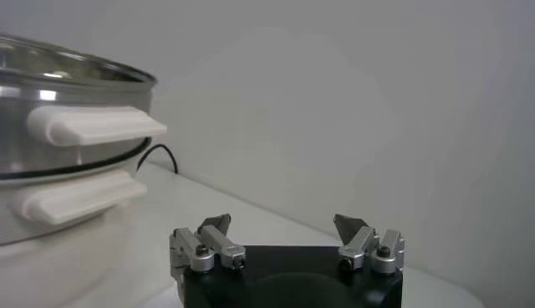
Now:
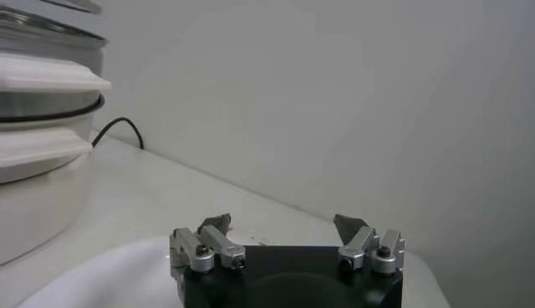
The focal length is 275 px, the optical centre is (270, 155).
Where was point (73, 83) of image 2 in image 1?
[134, 132]
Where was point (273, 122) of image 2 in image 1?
[310, 148]
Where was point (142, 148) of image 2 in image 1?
[176, 172]
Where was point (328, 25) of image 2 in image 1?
[369, 50]
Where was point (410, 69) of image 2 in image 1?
[458, 94]
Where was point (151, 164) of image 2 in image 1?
[187, 190]
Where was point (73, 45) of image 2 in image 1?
[130, 90]
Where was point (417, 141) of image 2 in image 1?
[467, 169]
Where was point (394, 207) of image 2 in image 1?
[441, 239]
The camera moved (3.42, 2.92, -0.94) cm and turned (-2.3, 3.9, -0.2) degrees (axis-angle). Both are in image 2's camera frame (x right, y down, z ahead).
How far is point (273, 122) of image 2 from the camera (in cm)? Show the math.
In image 1: (310, 148)
Lens distortion: small
Without the rotation = (310, 148) rotated by (2.3, -3.9, 0.2) degrees = (291, 137)
Shift in x = 291 − 273 = 18 px
Pixels from centre = 291 − 270 = 21 px
Depth = (focal length × move right − pixels from centre × move ahead) ÷ shift = (275 × 3.42 − 21 × (-0.94)) ÷ 18 = (940.5 − (-19.74)) ÷ 18 = 960.24 ÷ 18 = 53.3 cm
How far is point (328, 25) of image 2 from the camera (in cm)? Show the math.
In image 1: (369, 50)
Lens distortion: small
Without the rotation = (369, 50) rotated by (2.3, -3.9, 0.2) degrees = (350, 40)
Shift in x = 350 − 328 = 22 px
Pixels from centre = 350 − 270 = 80 px
Depth = (focal length × move right − pixels from centre × move ahead) ÷ shift = (275 × 3.42 − 80 × (-0.94)) ÷ 22 = (940.5 − (-75.2)) ÷ 22 = 1015.7 ÷ 22 = 46.2 cm
